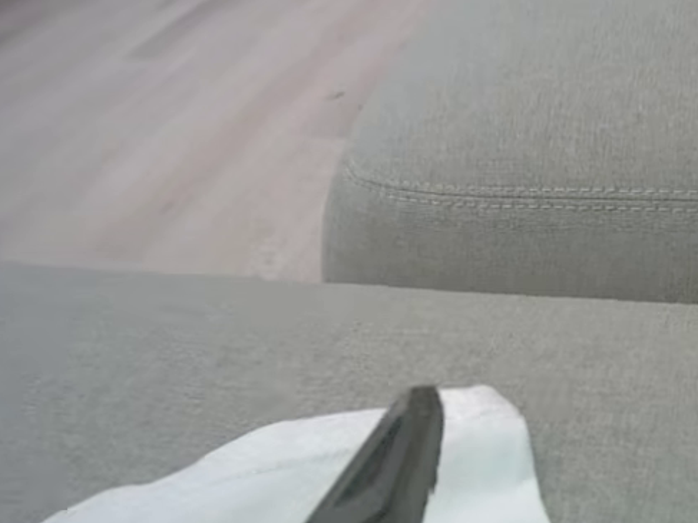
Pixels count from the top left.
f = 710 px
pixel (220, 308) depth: 27 centimetres
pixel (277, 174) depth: 115 centimetres
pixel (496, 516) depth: 16 centimetres
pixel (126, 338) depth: 27 centimetres
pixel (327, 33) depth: 156 centimetres
